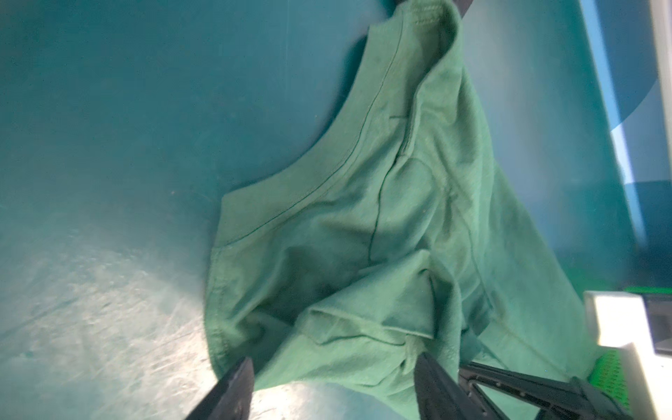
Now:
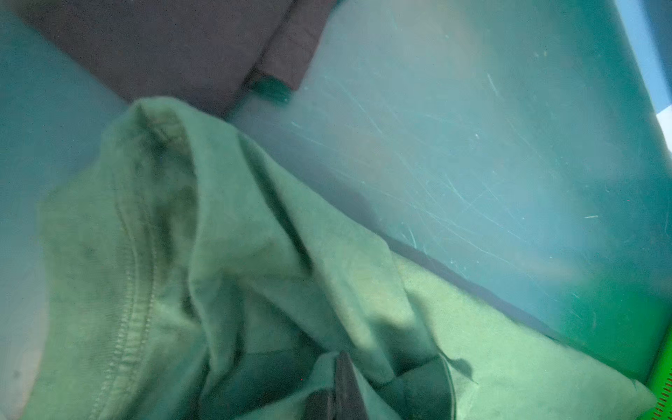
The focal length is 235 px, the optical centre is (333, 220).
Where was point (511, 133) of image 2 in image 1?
[539, 90]
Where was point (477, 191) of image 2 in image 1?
[520, 118]
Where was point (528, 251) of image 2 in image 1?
[542, 174]
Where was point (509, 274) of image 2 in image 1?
[531, 184]
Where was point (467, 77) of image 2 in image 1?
[522, 46]
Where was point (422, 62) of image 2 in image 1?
[504, 27]
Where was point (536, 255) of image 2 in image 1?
[545, 180]
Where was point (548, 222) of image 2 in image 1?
[553, 160]
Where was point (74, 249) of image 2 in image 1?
[368, 46]
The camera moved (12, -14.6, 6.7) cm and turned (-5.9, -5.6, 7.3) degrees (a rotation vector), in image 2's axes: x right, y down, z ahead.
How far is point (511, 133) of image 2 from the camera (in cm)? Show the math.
Match in image 1: (539, 90)
Lens distortion: small, but non-square pixels can throw off triangulation
Depth ≈ 17.4 cm
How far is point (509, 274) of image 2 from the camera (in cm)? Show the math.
Match in image 1: (531, 184)
Lens distortion: small
With the camera's turn undone = (531, 184) rotated by (5.9, 5.6, -7.3) degrees = (572, 124)
Disparity in y = 124 − 274 = -150 px
Pixels from centre = 124 − 220 = -96 px
Depth = (focal length × move down − pixels from centre × move ahead) ÷ disparity = (235 × (-14.6) − (-96) × 6.7) ÷ (-150) = (-3431 − (-643.2)) ÷ (-150) = -2787.8 ÷ (-150) = 18.6 cm
